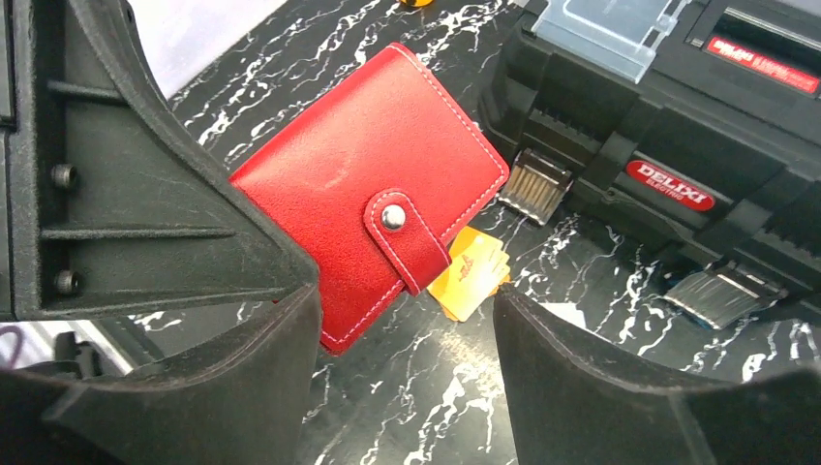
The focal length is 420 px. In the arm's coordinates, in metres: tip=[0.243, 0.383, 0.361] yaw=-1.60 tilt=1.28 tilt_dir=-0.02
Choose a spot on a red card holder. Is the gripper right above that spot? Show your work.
Red card holder: at (375, 176)
Spot straight below the gripper: (420, 376)
Error right in the image ≈ -0.011 m
Error up in the image ≈ 0.044 m
Image right, in the arm's axes = (cos(yaw), sin(yaw)) = (cos(-1.60), sin(-1.60)) = (-0.029, -1.000)
Image up, in the arm's axes = (-sin(yaw), cos(yaw)) = (1.000, -0.029)
Move = error right · image right + error up · image up = -0.011 · (-0.029, -1.000) + 0.044 · (1.000, -0.029) = (0.044, 0.010) m
New position = tip + move = (0.243, 0.383) + (0.044, 0.010) = (0.287, 0.393) m
Length of the move = √(0.044² + 0.010²) = 0.045 m
Lined up (within 0.02 m)? 0.045 ≥ 0.02, so no
